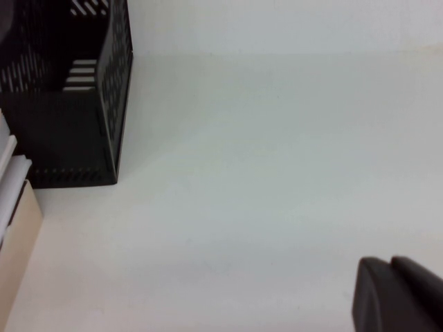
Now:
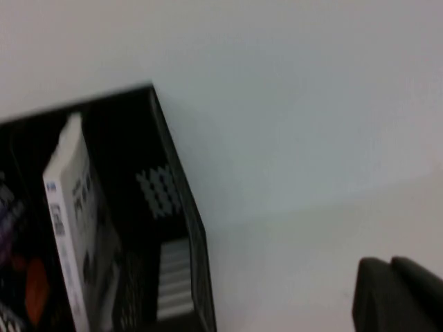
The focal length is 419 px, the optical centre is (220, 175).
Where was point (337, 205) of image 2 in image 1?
[288, 49]
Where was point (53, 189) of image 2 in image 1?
out of view
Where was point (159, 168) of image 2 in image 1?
out of view
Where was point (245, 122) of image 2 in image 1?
out of view
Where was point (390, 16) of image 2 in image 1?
out of view
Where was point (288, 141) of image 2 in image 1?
out of view
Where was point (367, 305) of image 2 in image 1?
on the gripper
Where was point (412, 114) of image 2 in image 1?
out of view
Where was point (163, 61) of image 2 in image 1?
out of view
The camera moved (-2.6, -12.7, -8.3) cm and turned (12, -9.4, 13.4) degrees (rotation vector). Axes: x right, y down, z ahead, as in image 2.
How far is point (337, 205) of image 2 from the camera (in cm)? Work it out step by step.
In image 1: (288, 49)
Lens distortion: small
Without the rotation = (288, 49) rotated by (-12, 9.4, -13.4) degrees = (335, 117)
Parallax in y = 117 − 205 = -88 px
Pixels from centre = 117 − 175 = -58 px
Depth = (focal length × move down − pixels from centre × move ahead) ÷ parallax = (419 × (-12.7) − (-58) × (-8.3)) ÷ (-88) = (-5321.3 − 481.4) ÷ (-88) = -5802.7 ÷ (-88) = 65.9 cm
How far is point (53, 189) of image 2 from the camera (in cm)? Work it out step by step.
In image 1: out of view, so can't triangulate
Depth ≈ 41.2 cm
